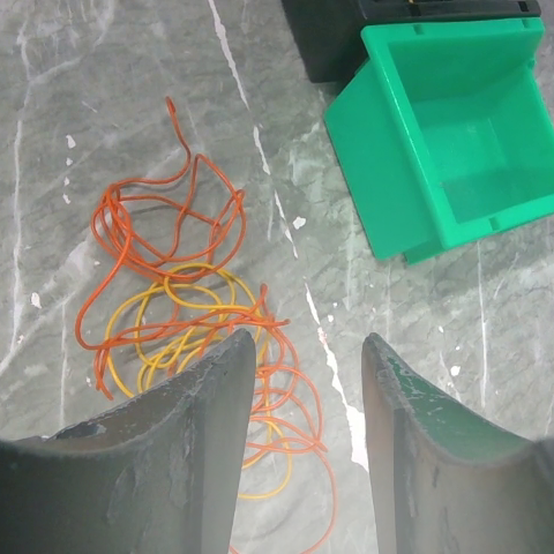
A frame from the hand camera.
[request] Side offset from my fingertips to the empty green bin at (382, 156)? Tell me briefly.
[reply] 3.5 cm to the right, roughly.
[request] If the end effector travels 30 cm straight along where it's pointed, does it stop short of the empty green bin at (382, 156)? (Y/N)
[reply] N
